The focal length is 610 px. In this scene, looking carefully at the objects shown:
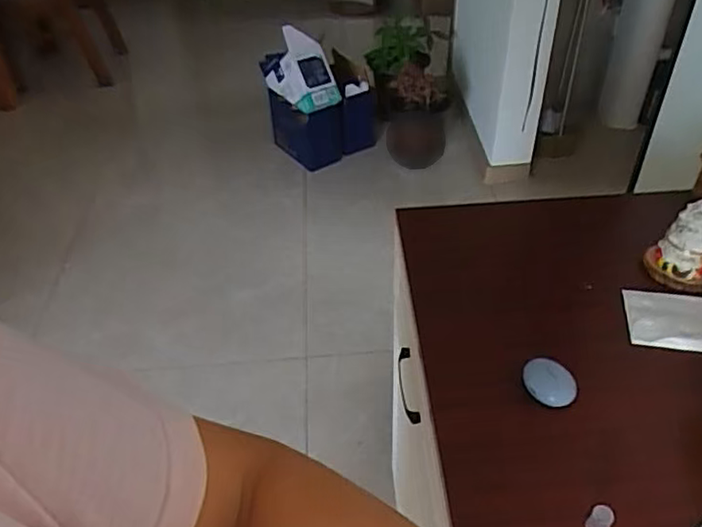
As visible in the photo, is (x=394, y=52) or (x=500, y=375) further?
(x=394, y=52)

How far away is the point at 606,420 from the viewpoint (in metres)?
0.618

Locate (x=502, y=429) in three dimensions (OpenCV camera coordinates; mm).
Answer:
(153, 167, 607)

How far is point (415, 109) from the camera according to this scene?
2210 millimetres

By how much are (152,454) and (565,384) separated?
1.569ft

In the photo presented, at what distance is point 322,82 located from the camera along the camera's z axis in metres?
2.014

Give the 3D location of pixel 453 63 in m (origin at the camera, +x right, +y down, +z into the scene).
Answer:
(0.439, -0.845, 2.614)

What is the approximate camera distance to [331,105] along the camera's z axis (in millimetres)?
2144

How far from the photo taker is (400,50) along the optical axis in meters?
2.424

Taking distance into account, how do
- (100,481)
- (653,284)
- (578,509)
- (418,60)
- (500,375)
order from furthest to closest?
(418,60) → (653,284) → (500,375) → (578,509) → (100,481)

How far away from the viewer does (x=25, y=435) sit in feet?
0.725

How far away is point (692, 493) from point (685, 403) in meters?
0.105

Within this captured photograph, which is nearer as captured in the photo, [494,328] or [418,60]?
[494,328]

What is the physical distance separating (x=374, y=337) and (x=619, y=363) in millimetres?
1043

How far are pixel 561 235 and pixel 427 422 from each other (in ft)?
1.022

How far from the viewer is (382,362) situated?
1617 millimetres

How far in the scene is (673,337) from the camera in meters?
0.686

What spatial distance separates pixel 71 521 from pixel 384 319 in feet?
4.930

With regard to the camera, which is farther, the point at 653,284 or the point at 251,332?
the point at 251,332

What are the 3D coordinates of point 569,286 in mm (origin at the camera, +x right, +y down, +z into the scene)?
(277, 29, 763)

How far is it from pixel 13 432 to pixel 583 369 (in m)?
0.588

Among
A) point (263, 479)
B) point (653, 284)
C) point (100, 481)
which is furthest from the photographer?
point (653, 284)

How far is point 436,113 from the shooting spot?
2.222 meters
